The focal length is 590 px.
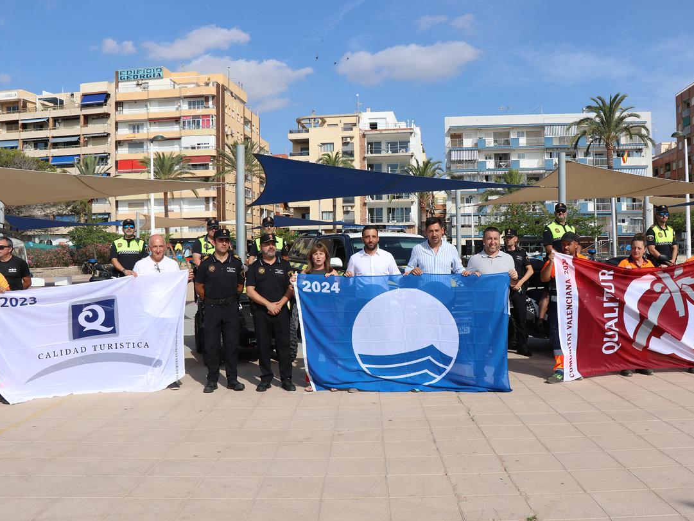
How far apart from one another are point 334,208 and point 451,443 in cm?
5534

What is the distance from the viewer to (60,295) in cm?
711

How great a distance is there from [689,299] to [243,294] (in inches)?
242

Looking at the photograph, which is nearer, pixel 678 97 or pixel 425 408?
pixel 425 408

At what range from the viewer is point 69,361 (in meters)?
7.11

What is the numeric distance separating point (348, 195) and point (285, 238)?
51347 mm

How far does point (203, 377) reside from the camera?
809 cm

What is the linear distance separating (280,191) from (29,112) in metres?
84.4

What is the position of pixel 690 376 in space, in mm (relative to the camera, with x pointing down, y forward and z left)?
(1453, 7324, -4319)

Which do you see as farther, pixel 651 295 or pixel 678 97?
pixel 678 97

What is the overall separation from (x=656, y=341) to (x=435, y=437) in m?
3.94

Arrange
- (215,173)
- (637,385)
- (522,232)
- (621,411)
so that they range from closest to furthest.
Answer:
(621,411), (637,385), (522,232), (215,173)

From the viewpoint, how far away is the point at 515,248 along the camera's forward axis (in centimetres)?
963

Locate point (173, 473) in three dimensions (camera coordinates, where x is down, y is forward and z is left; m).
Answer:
(1.61, 4.49, 1.31)

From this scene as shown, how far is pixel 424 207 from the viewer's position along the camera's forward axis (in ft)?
235

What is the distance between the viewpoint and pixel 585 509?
365cm

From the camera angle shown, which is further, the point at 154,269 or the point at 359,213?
the point at 359,213

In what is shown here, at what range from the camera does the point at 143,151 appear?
72.8 metres

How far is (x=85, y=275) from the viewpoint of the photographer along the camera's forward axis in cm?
3531

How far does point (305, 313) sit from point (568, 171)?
19.7 ft

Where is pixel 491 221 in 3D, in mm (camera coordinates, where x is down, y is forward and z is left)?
(-4058, 61709, -15211)

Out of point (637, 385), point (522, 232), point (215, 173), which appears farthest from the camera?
point (215, 173)

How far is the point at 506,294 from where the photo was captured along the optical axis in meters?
6.85
